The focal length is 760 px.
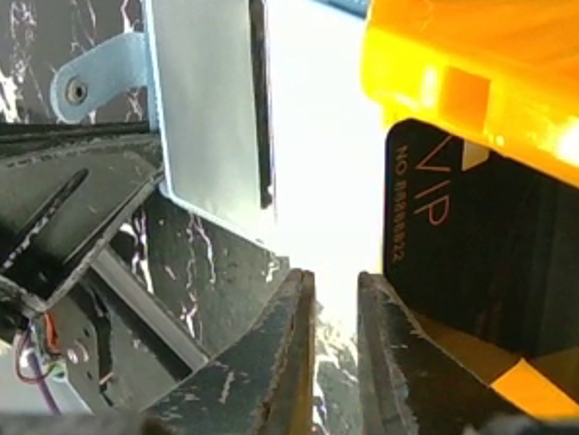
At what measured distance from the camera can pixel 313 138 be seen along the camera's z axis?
0.225 m

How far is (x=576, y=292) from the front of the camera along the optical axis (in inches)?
6.84

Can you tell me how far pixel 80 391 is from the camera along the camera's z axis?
1.627ft

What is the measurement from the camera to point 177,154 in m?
0.282

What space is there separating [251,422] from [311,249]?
0.172 m

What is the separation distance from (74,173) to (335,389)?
0.411ft

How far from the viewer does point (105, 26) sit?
0.314 m

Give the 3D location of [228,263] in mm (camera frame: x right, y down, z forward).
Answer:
(-24, 18, 312)

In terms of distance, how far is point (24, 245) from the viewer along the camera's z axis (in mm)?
291

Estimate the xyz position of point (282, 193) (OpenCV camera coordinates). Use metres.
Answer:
(-0.002, -0.008, 0.247)

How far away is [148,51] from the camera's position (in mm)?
273

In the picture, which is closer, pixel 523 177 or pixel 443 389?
pixel 443 389

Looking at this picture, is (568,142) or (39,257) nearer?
(568,142)

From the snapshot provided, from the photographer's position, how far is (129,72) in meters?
0.282

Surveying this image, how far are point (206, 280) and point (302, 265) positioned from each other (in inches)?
3.34

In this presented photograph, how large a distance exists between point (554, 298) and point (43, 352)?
16.17 inches

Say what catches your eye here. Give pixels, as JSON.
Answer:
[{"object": "dark card marked VIP", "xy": [467, 241]}]

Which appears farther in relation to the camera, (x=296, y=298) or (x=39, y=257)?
(x=39, y=257)
